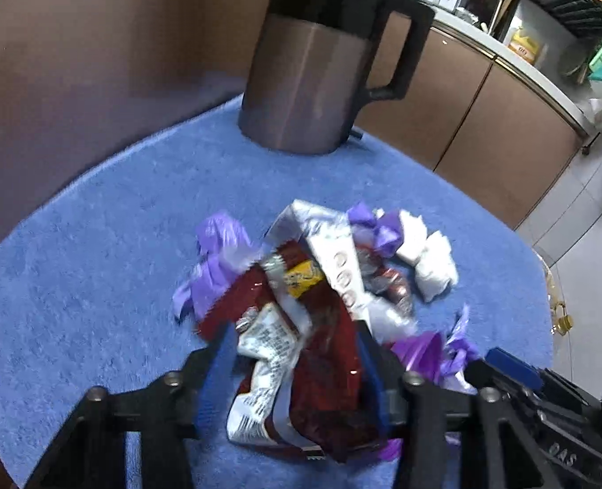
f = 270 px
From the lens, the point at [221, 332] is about 103 millimeters away.
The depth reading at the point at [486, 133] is 746 millimeters.
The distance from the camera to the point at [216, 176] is 261 millimeters.
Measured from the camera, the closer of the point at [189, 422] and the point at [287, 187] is the point at [189, 422].
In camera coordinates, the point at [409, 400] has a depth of 66 millimeters.
